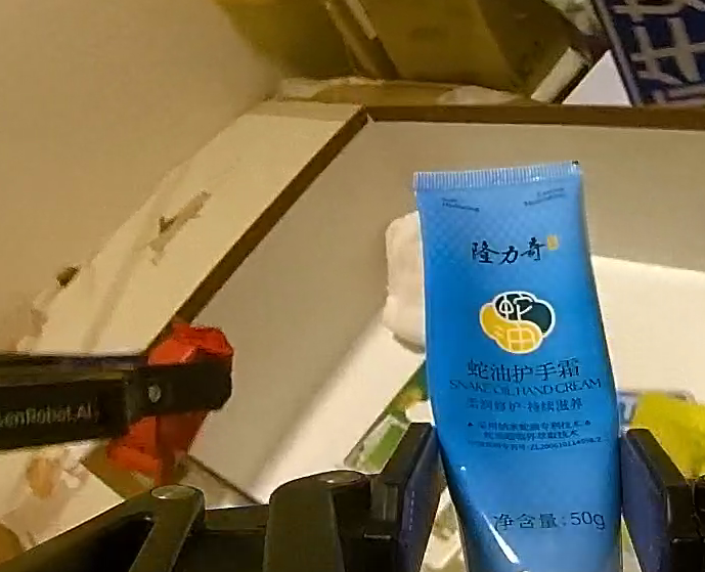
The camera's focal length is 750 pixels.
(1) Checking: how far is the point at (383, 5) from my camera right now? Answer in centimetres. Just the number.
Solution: 129.9
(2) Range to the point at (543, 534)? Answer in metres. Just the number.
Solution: 0.120
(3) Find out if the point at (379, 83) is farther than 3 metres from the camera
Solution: No.
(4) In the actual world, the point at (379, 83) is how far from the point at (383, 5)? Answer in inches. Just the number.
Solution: 8.7
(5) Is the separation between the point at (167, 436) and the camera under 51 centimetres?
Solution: Yes.
